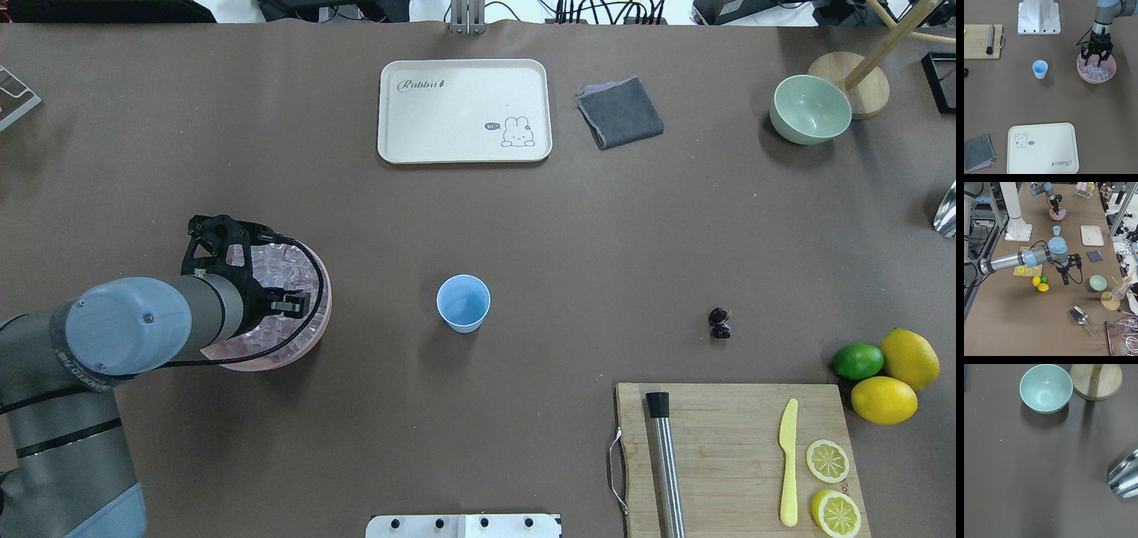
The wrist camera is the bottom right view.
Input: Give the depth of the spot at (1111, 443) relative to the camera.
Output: 43.9 centimeters
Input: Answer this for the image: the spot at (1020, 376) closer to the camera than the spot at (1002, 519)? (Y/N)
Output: N
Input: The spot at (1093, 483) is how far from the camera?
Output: 42.1 centimeters
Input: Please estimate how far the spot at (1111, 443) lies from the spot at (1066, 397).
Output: 16.8 centimeters
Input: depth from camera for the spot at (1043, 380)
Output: 46.5 centimeters
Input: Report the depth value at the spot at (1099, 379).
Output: 46.7 centimeters
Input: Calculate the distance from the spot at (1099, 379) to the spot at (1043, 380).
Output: 15.7 centimeters
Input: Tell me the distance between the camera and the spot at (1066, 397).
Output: 43.4 centimeters
